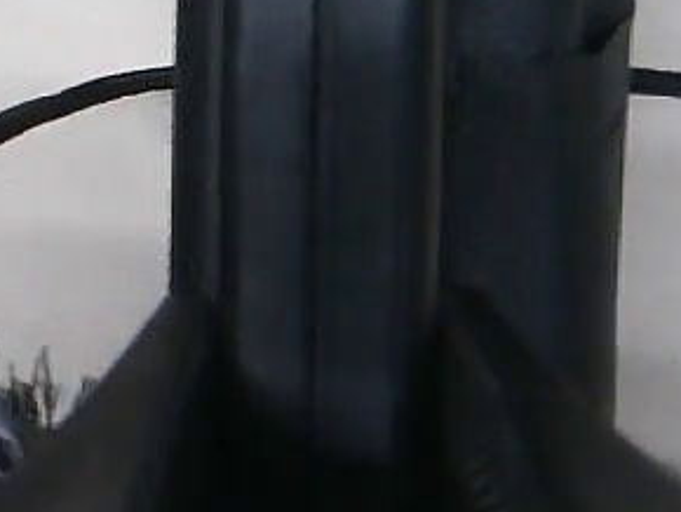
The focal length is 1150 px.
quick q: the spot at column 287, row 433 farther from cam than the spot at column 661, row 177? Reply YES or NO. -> NO.
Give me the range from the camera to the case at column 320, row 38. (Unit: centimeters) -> 10.2 cm.
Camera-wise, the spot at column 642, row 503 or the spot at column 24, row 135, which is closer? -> The spot at column 642, row 503.
